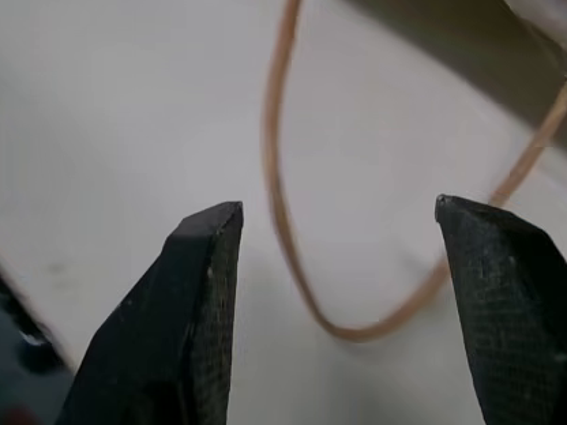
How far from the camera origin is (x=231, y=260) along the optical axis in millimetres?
88

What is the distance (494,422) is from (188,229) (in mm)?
52

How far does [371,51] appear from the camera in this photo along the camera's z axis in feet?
0.576

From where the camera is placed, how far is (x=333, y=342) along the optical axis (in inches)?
4.97

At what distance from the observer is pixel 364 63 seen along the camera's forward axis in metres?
0.173

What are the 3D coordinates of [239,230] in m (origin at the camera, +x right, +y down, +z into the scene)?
(-0.008, 0.003, 0.098)

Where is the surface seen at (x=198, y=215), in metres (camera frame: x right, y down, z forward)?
(-0.014, 0.000, 0.090)

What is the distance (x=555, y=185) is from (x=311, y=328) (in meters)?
0.088

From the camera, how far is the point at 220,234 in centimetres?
8.0

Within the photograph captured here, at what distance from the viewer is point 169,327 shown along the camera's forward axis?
0.065 meters

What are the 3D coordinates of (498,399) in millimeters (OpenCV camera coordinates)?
(30, 26, 76)

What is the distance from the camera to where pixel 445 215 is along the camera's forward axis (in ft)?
0.331

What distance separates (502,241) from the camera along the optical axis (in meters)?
0.077

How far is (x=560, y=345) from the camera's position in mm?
63
